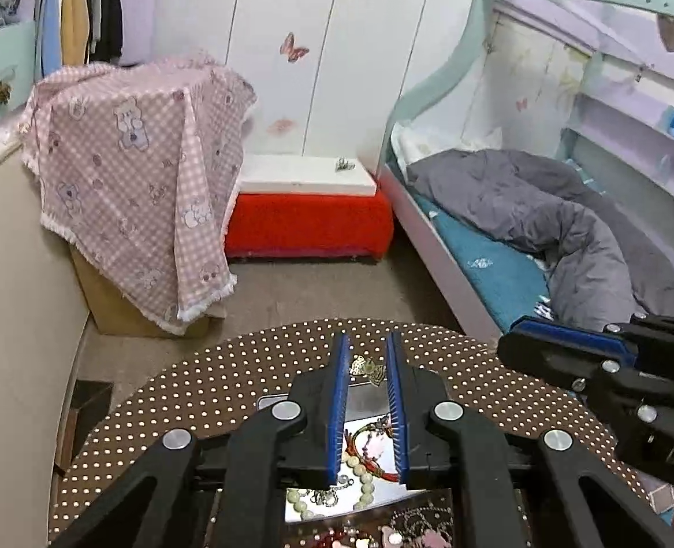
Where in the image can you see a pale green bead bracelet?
[360, 476]

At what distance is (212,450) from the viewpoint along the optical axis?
0.071 metres

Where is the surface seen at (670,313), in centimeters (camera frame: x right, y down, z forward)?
(104.5, 14.5, 75.7)

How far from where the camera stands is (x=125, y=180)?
0.760m

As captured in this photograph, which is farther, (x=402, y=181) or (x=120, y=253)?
(x=402, y=181)

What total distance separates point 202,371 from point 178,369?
0.025 m

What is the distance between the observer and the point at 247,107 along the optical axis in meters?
1.250

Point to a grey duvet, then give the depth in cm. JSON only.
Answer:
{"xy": [539, 221], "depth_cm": 104.4}

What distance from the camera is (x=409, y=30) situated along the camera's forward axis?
1276 mm

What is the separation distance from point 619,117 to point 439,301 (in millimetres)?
1425

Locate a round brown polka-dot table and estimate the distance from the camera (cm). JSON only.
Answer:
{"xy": [181, 418], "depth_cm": 27.2}

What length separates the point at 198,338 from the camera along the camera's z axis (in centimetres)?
117.3

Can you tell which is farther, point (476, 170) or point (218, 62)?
point (476, 170)

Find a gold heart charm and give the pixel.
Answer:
(368,369)

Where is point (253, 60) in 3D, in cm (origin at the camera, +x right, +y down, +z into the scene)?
(-36.4, -87.0, 126.1)

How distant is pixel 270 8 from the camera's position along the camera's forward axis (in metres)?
1.128

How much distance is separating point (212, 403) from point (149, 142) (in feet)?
2.267

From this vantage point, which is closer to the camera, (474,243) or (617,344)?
(617,344)

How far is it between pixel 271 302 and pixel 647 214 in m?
1.836

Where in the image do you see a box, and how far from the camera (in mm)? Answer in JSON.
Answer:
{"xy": [134, 198], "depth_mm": 790}

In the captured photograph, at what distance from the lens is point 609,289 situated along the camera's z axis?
27.70 inches

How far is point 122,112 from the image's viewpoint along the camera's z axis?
0.667 meters

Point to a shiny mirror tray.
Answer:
(365,400)
